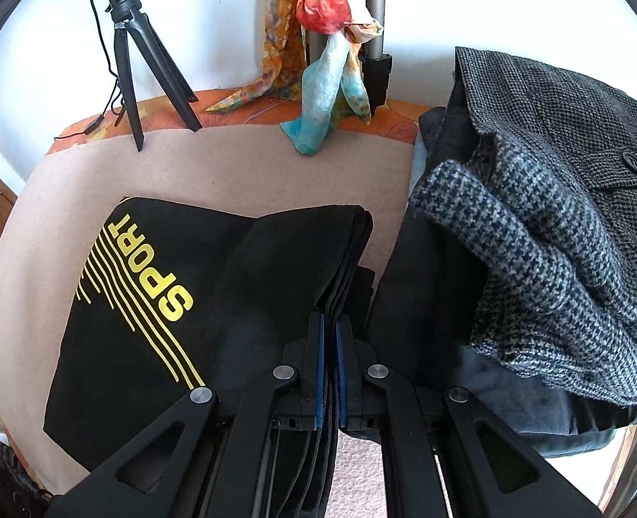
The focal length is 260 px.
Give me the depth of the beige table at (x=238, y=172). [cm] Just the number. 21.7
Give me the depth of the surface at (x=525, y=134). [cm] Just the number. 8.5
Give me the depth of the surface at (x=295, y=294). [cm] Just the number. 14.4
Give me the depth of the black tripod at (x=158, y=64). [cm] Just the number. 17.0
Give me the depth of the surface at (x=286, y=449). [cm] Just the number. 11.0
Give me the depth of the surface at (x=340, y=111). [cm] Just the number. 20.4
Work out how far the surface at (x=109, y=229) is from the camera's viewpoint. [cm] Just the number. 18.3
